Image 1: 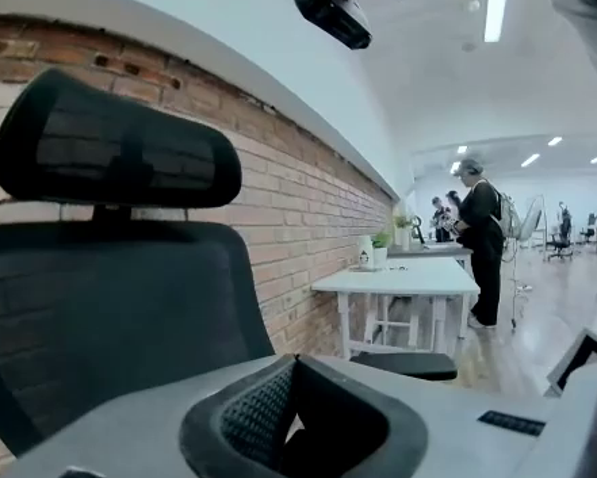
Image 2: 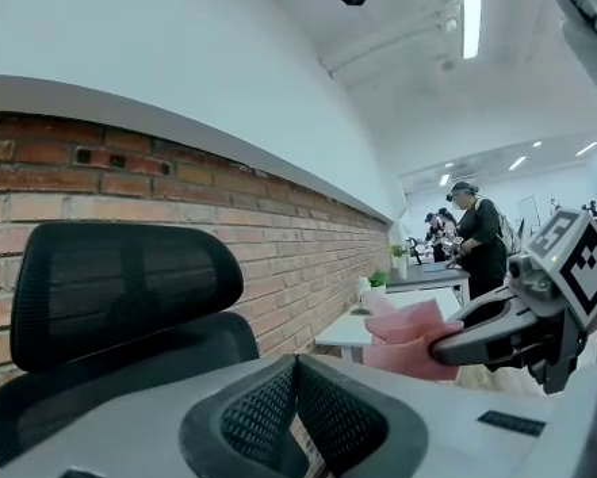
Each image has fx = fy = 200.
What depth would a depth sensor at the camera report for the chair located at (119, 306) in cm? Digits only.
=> 22.9
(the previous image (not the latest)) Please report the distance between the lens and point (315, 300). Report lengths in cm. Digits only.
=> 92.6
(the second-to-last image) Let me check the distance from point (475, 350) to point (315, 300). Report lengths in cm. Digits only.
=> 161.3
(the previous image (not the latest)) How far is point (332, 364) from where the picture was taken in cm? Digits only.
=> 8.8
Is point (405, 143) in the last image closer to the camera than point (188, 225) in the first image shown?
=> no
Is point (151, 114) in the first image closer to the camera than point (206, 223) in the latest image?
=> yes
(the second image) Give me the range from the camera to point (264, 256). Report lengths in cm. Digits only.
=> 78.1
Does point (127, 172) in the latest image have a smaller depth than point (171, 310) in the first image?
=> no
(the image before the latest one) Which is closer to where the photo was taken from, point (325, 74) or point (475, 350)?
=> point (325, 74)
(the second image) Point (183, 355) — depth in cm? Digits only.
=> 36.3
